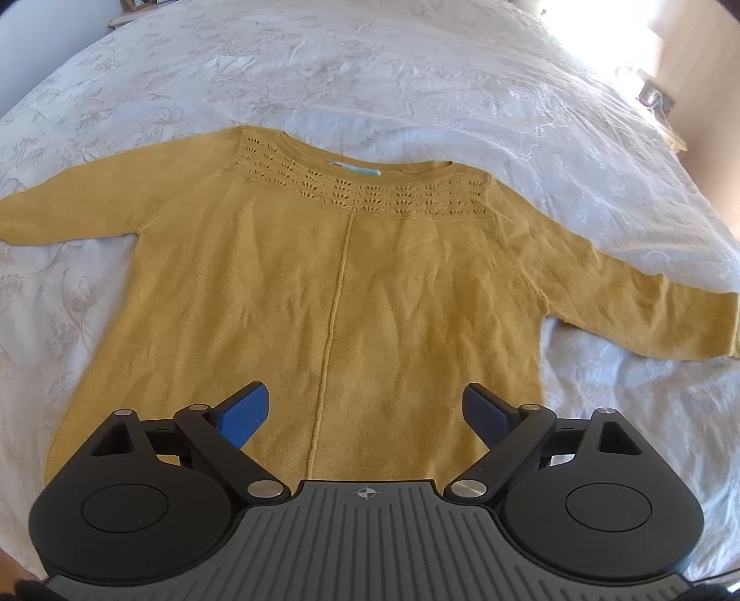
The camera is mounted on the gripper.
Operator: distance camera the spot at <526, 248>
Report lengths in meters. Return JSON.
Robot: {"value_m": 0.354}
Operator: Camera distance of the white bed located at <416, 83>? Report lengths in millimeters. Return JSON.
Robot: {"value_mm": 507}
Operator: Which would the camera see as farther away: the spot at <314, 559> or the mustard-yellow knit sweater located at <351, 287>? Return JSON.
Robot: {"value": "mustard-yellow knit sweater located at <351, 287>"}
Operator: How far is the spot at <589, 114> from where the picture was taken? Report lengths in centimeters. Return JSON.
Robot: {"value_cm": 62.1}
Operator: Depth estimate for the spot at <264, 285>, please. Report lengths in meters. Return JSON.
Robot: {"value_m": 0.284}
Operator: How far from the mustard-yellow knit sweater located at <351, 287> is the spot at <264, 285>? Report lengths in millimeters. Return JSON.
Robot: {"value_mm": 74}
